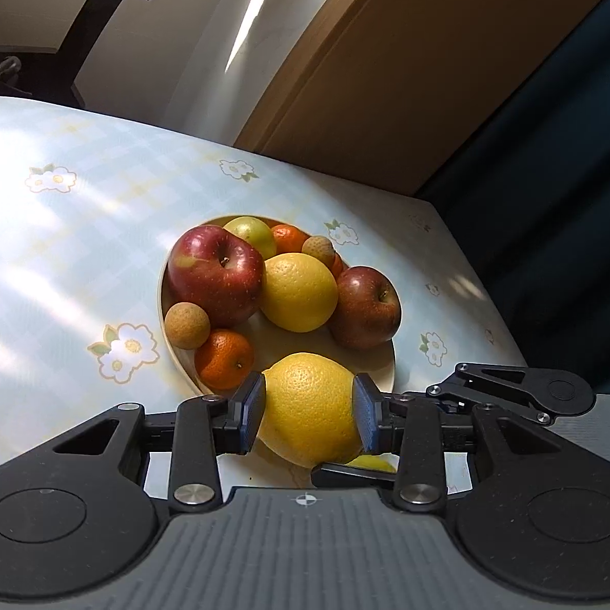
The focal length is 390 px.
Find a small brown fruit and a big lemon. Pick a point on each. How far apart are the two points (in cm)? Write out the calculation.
Small brown fruit: at (187, 326), depth ~ 20.6 cm
Big lemon: at (307, 395), depth ~ 15.8 cm
Gap across the image ~ 7.1 cm
Depth gap = 20.6 - 15.8 = 4.8 cm
Distance = sqrt(gap across the image**2 + depth gap**2) = sqrt(7.1**2 + 4.8**2) = 8.6 cm
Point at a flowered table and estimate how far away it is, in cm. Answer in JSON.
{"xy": [6, 277], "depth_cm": 19.7}
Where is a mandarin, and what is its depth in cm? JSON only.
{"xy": [224, 359], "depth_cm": 22.3}
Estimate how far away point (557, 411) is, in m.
0.17
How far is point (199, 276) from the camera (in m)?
0.22
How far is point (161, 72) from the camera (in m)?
0.86
